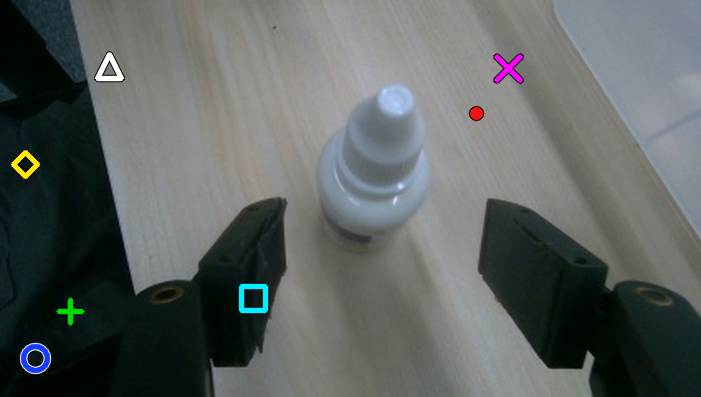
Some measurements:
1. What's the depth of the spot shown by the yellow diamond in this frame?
approx. 7.1 inches
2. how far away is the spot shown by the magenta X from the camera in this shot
approx. 6.5 inches
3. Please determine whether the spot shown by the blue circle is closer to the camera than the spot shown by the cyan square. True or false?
false
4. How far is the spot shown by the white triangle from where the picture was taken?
approx. 6.2 inches
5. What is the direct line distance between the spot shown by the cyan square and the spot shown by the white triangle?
approx. 5.7 inches
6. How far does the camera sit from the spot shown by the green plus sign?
approx. 7.0 inches
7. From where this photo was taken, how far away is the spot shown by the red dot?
approx. 6.2 inches
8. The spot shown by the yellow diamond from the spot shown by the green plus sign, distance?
approx. 3.1 inches
